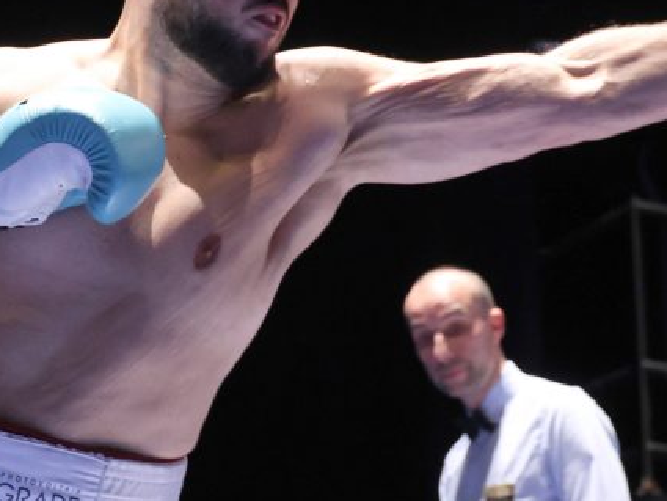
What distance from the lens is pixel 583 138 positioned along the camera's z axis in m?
2.22

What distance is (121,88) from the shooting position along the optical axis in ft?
7.38

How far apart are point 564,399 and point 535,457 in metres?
0.15

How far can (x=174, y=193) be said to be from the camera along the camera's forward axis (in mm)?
2127

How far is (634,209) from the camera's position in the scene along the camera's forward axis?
6.51 m

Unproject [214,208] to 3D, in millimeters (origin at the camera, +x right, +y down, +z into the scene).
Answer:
(-151, -54, 2129)

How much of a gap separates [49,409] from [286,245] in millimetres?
396

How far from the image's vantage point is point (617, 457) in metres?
3.66

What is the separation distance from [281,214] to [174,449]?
33 cm

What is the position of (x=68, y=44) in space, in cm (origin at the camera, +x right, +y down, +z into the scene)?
(-37, -29, 236)

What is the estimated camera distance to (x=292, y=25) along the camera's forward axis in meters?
5.61

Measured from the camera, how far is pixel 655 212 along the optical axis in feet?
21.5

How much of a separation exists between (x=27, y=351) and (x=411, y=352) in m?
4.02

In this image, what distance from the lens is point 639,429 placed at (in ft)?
20.6

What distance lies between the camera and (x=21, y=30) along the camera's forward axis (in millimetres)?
5049

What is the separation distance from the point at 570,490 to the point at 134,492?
178 centimetres

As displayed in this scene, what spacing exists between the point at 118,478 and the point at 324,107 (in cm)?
56

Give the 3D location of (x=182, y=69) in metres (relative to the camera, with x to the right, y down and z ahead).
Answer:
(-0.20, -0.24, 2.24)
